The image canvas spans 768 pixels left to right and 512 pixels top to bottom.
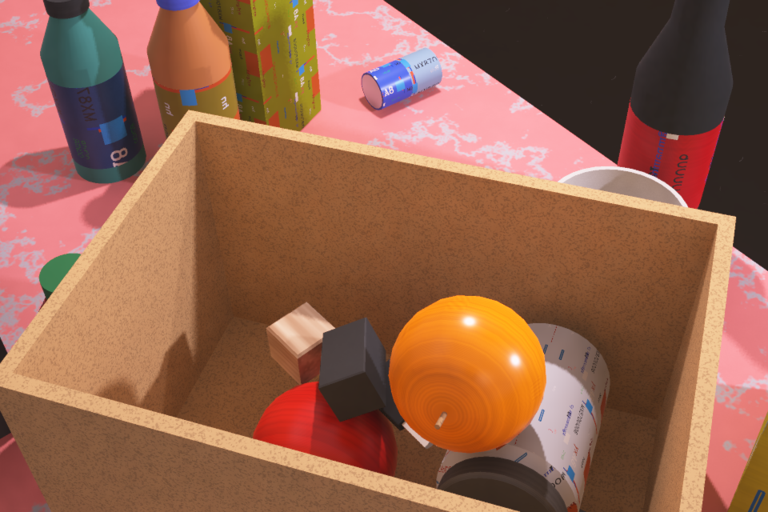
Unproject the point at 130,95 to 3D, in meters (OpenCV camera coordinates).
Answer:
(-0.191, -0.121, 0.754)

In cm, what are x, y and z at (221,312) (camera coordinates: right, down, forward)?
(-10.7, 3.7, 65.4)

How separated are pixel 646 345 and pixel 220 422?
26.0 cm

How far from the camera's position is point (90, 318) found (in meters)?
0.491

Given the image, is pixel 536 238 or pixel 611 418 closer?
pixel 536 238

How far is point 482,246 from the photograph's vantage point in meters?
0.555

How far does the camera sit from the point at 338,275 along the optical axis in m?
0.612

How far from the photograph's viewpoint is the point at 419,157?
1.745 feet

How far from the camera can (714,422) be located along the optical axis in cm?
61.3

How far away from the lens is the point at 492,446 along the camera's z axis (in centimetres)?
45.1

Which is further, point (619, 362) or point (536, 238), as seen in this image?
point (619, 362)

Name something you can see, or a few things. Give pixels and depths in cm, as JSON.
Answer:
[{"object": "bottle", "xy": [91, 93], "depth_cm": 71.8}, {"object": "block", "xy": [353, 370], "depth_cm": 50.2}]

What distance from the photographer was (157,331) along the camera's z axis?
567 millimetres

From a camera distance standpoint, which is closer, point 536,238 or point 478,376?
point 478,376

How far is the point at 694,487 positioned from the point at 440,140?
1.516 feet

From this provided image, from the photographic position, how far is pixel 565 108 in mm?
2134

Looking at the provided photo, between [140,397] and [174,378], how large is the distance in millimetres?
42

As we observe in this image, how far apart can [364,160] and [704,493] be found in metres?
0.276
